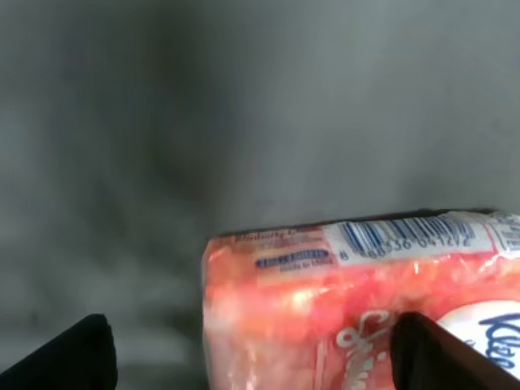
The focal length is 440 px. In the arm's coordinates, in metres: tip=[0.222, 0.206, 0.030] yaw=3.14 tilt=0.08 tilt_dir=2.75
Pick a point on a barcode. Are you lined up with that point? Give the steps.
Barcode: at (378, 237)
Going straight down, the gripper lands at: (254, 336)
Offset right in the picture ≈ 0.026 m
Offset up in the picture ≈ 0.023 m
Picture right, in the arm's axes = (cos(yaw), sin(yaw)) = (cos(3.14), sin(3.14)) = (-1.000, 0.002)
Picture up, in the arm's axes = (-sin(yaw), cos(yaw)) = (-0.002, -1.000)
Move = offset right × picture right + offset up × picture up = 0.026 × (-1.000, 0.002) + 0.023 × (-0.002, -1.000) = (-0.026, -0.023) m
Goal = tip + move = (0.222, 0.206) + (-0.026, -0.023) = (0.196, 0.183) m
Length of the move = √((-0.026)² + (-0.023)²) = 0.035 m
Lined up (within 0.02 m)? 0.035 ≥ 0.02, so no
